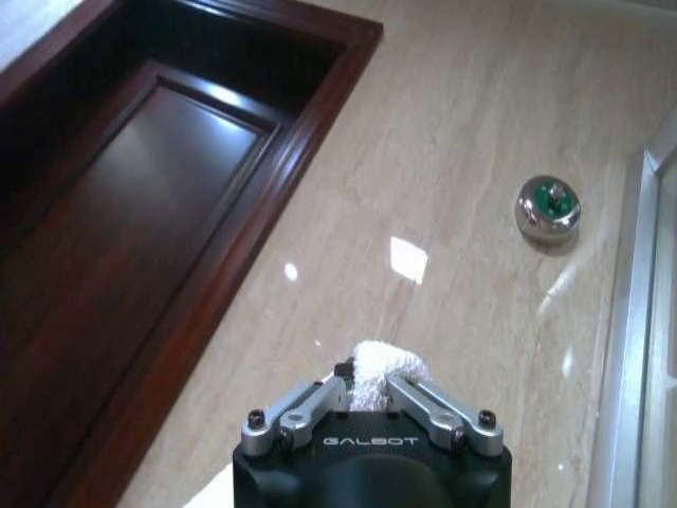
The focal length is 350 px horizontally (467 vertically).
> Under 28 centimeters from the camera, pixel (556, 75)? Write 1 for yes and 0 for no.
0
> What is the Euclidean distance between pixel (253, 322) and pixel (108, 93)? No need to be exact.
Approximately 79 centimeters
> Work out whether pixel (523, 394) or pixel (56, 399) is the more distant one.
Pixel (56, 399)
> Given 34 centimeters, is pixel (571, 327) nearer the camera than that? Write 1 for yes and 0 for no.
0
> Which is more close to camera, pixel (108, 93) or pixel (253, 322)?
Pixel (253, 322)
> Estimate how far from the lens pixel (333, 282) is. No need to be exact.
Approximately 53 centimeters
